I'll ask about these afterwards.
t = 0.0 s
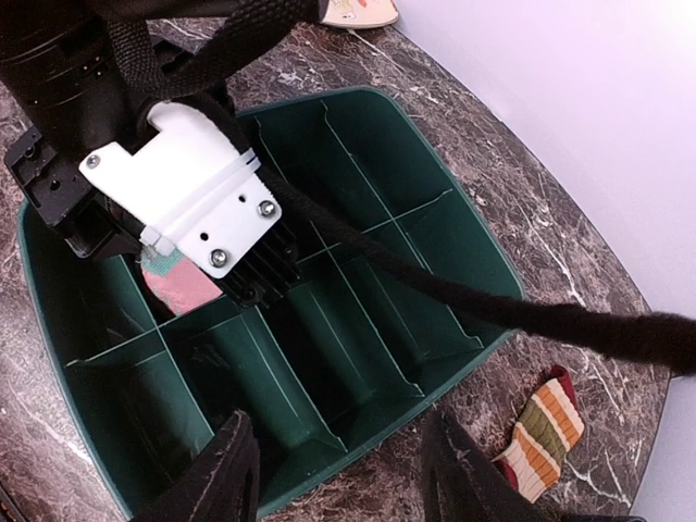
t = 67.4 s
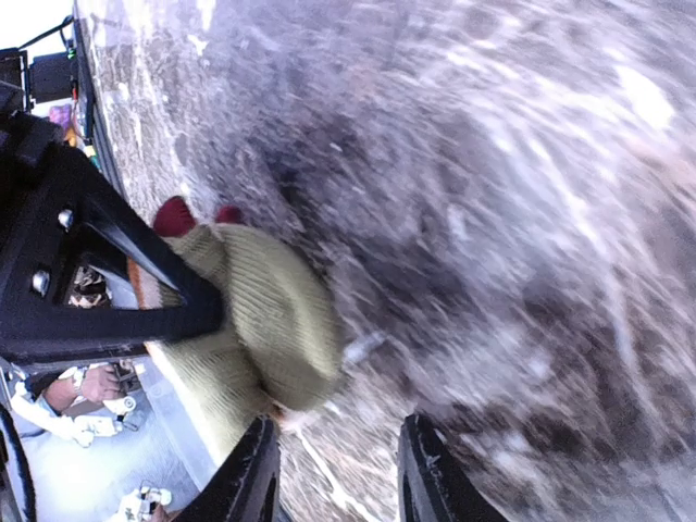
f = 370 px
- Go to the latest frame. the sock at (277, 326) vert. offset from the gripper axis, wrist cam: Up 2.4 centimetres
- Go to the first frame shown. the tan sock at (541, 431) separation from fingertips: 31.8 centimetres
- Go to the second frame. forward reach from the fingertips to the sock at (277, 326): 2.6 centimetres
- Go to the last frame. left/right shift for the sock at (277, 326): Left 1.8 centimetres
